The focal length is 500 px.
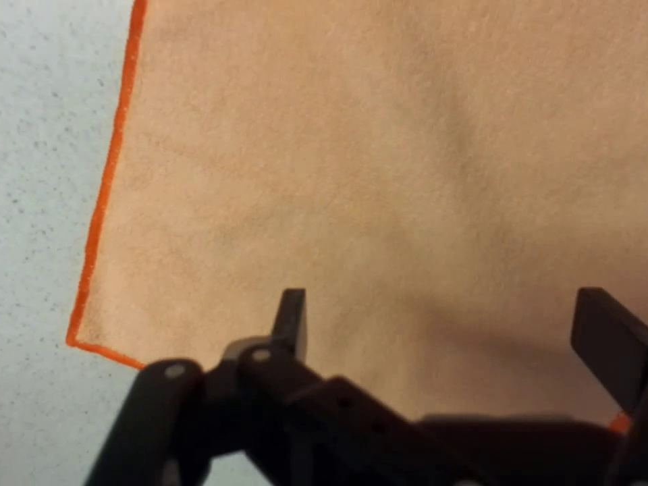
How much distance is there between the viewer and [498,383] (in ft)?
0.781

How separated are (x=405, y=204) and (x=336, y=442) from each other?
0.502 ft

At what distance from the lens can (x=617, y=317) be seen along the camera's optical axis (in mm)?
132

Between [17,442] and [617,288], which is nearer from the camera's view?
[617,288]

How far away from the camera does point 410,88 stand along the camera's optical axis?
0.210 m

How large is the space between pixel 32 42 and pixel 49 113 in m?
0.033

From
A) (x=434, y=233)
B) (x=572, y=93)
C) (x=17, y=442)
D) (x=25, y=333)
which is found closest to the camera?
(x=572, y=93)

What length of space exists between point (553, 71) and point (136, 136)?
0.192 meters

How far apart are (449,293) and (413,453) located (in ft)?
0.529

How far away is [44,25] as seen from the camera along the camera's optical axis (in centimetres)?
24.1

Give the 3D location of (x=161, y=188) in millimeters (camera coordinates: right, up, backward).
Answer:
(-81, 27, -251)

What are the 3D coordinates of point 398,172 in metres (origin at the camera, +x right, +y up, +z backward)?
(0.034, 0.032, -0.221)

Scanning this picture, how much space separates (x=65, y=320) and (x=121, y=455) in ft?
0.762

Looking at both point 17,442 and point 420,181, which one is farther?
point 17,442

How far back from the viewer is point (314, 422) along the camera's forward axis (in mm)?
89

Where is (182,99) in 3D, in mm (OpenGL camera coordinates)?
(-66, 67, -235)

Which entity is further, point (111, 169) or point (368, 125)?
point (111, 169)

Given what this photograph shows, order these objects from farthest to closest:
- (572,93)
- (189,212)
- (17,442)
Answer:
(17,442) → (189,212) → (572,93)

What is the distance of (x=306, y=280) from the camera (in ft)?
0.808

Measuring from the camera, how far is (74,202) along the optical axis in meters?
0.265

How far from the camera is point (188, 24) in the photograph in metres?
0.225

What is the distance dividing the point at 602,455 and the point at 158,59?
229 millimetres

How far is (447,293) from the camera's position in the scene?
0.759ft
